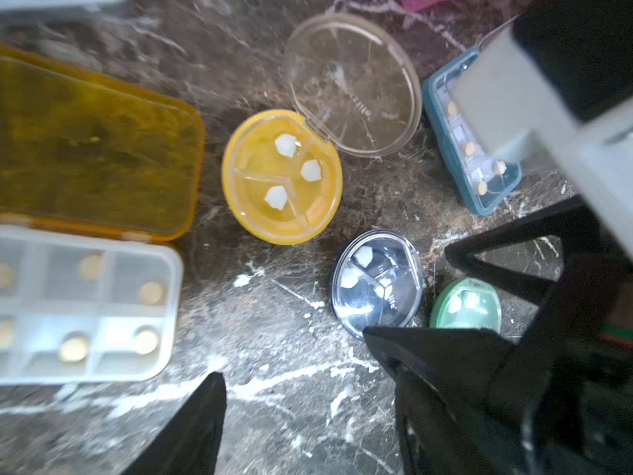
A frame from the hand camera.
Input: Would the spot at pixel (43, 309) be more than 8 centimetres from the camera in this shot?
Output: yes
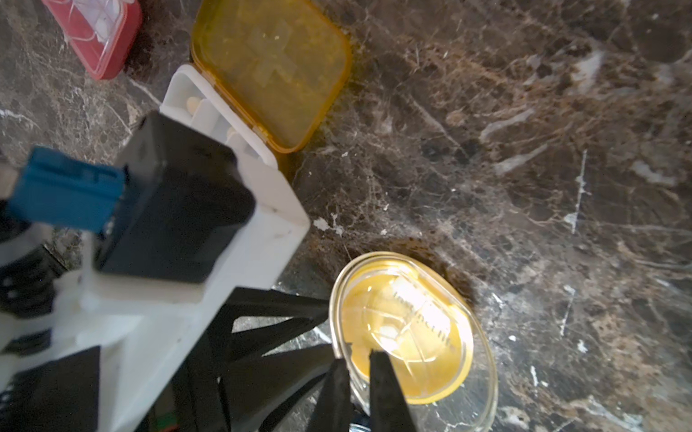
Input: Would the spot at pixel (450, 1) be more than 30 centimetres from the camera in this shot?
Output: no
